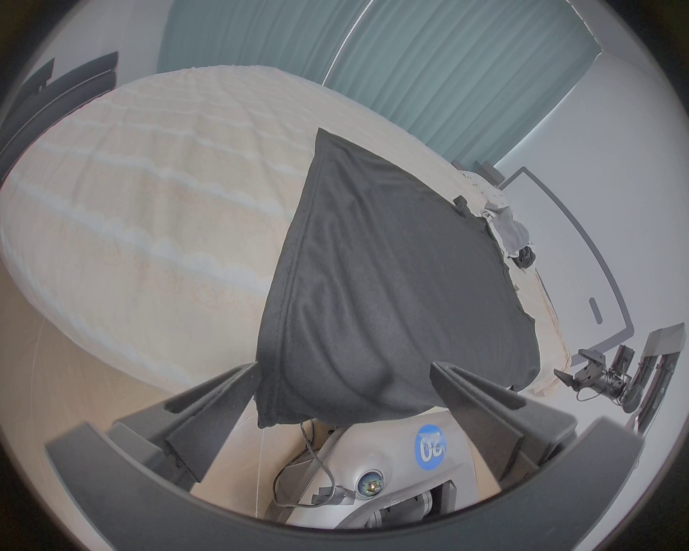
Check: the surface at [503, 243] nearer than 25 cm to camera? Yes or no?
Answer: no
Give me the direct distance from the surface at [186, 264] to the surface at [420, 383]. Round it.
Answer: I'd say 21 cm.
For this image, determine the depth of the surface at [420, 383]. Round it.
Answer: That's 15 cm.
